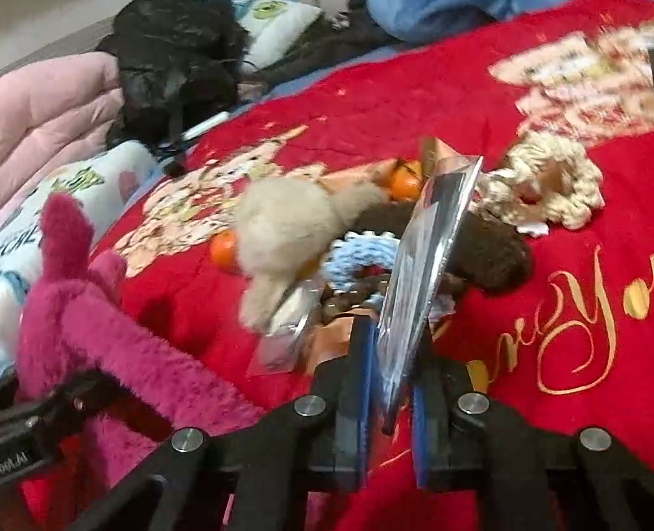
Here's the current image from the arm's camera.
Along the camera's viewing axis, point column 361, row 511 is 14.0 centimetres out.
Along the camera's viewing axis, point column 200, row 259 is 38.5 centimetres out.
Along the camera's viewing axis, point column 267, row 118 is 71.7 centimetres out.
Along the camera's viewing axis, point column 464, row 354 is 16.8 centimetres out.
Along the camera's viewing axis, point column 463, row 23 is 70.3 centimetres out.
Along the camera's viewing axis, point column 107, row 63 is 102.8 centimetres out.
